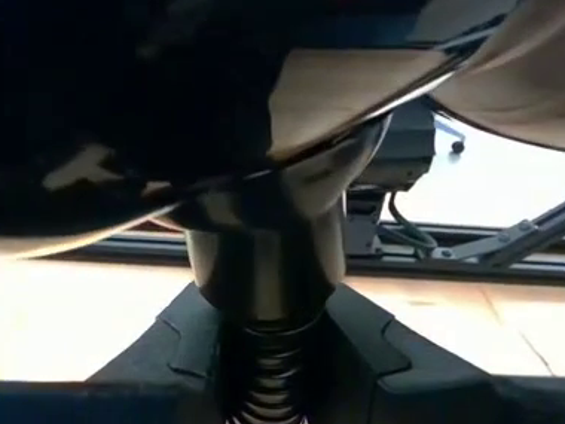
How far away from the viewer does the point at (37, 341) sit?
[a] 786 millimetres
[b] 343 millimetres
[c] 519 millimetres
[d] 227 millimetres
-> b
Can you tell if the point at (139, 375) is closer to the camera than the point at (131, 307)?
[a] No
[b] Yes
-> b
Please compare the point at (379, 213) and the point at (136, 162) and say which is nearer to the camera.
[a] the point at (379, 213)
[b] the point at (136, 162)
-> b
